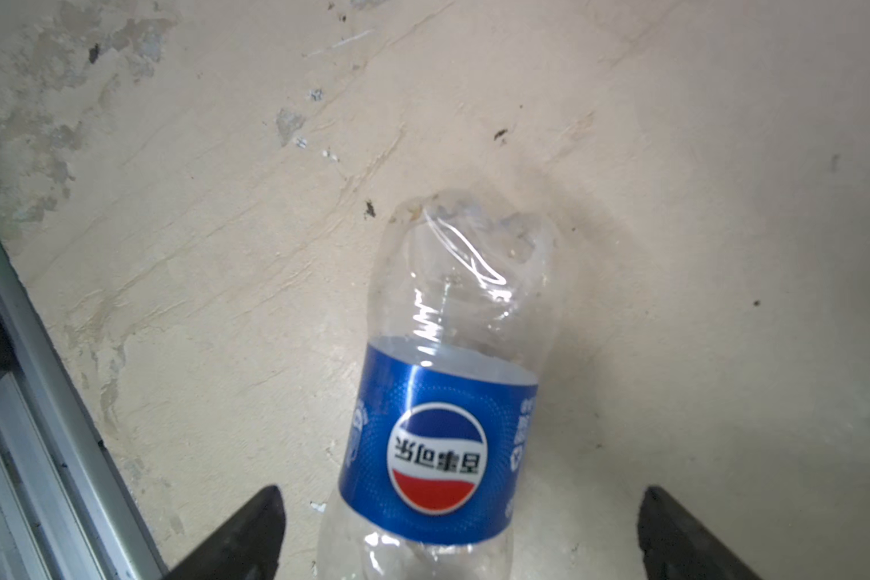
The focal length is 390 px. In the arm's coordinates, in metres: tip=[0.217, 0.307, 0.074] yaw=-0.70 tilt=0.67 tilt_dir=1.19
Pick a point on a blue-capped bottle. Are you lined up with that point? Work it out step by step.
Blue-capped bottle: at (417, 549)
Spot straight below the gripper: (463, 512)
Offset right in the image ≈ -0.012 m
Offset up in the image ≈ -0.009 m
Image right, in the arm's axes = (cos(yaw), sin(yaw)) = (cos(-0.70), sin(-0.70)) = (0.765, -0.644)
Image up, in the arm's axes = (-sin(yaw), cos(yaw)) = (0.644, 0.765)
Move = offset right × image right + offset up × image up = -0.012 × (0.765, -0.644) + (-0.009) × (0.644, 0.765) = (-0.015, 0.001) m
New position = tip + move = (0.217, 0.307) + (-0.015, 0.001) = (0.202, 0.308) m
Distance to move = √((-0.015)² + 0.001²) = 0.015 m
Lined up (within 0.02 m)? 0.015 < 0.02, so yes
